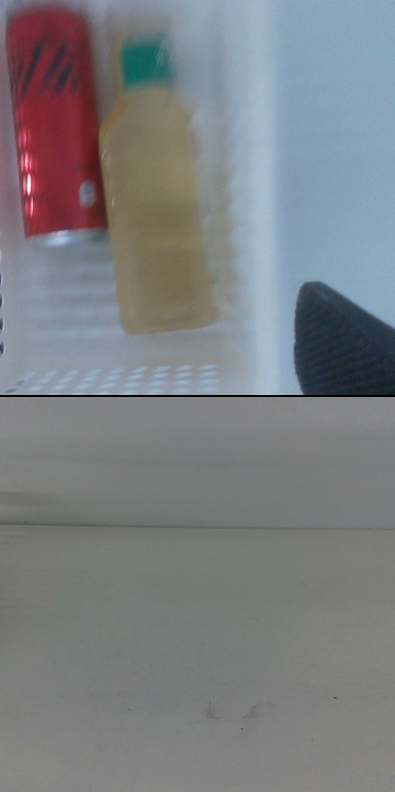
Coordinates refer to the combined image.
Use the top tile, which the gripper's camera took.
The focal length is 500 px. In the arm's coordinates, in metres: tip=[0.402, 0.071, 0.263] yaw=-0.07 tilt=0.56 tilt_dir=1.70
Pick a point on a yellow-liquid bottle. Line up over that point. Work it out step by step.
Yellow-liquid bottle: at (157, 219)
Spot straight below the gripper: (177, 296)
Offset right in the image ≈ -0.008 m
Offset up in the image ≈ 0.042 m
Image right, in the arm's axes = (cos(yaw), sin(yaw)) = (cos(-0.07), sin(-0.07)) = (0.998, -0.070)
Image up, in the arm's axes = (-sin(yaw), cos(yaw)) = (0.070, 0.998)
Move = offset right × image right + offset up × image up = -0.008 × (0.998, -0.070) + 0.042 × (0.070, 0.998) = (-0.005, 0.042) m
Goal = tip + move = (0.402, 0.071) + (-0.005, 0.042) = (0.397, 0.113) m
Distance to move = √((-0.005)² + 0.042²) = 0.042 m
Already lined up (within 0.02 m)? 0.042 ≥ 0.02, so no
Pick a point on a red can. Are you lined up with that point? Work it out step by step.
Red can: at (54, 131)
Spot straight below the gripper: (177, 296)
Offset right in the image ≈ -0.065 m
Offset up in the image ≈ 0.098 m
Image right, in the arm's axes = (cos(yaw), sin(yaw)) = (cos(-0.07), sin(-0.07)) = (0.998, -0.070)
Image up, in the arm's axes = (-sin(yaw), cos(yaw)) = (0.070, 0.998)
Move = offset right × image right + offset up × image up = -0.065 × (0.998, -0.070) + 0.098 × (0.070, 0.998) = (-0.058, 0.102) m
Goal = tip + move = (0.402, 0.071) + (-0.058, 0.102) = (0.344, 0.173) m
Distance to move = √((-0.058)² + 0.102²) = 0.117 m
Lined up (within 0.02 m)? 0.117 ≥ 0.02, so no
